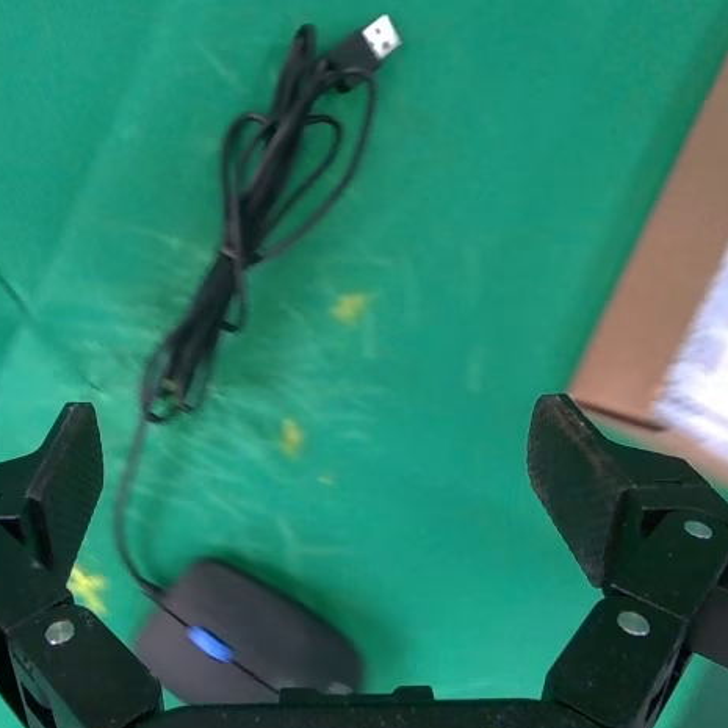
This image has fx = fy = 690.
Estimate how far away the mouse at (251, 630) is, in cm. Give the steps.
Physical size ~ 8.8 cm
Endpoints: (141, 630), (335, 630)
Size in the image = 335 - 141 = 194 px
Depth = focal length * physical size / size in the image = 690 * 8.8 / 194 = 31.3 cm
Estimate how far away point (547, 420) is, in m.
0.142
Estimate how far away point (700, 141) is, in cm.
31.9
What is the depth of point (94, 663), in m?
0.077
